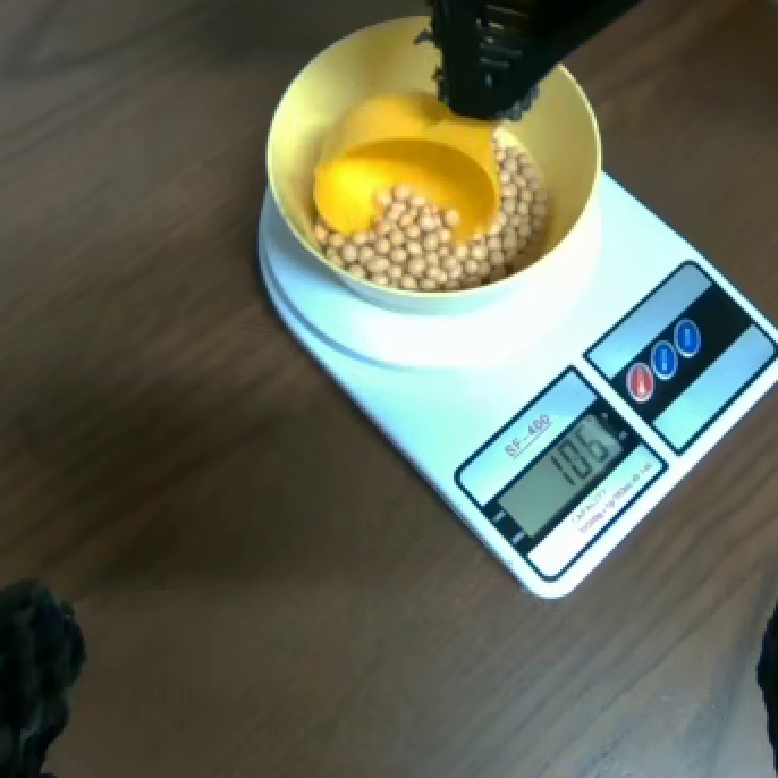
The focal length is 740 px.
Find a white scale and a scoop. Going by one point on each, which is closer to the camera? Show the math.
White scale: pixel (552, 400), depth ≈ 29.2 cm
Scoop: pixel (402, 141), depth ≈ 23.8 cm
Compare the depths: 23.8 < 29.2
Closer to the camera: scoop
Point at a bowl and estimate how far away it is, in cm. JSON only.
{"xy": [370, 64], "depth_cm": 28.9}
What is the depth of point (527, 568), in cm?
27.2
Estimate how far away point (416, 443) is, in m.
0.285
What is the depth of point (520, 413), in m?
0.290
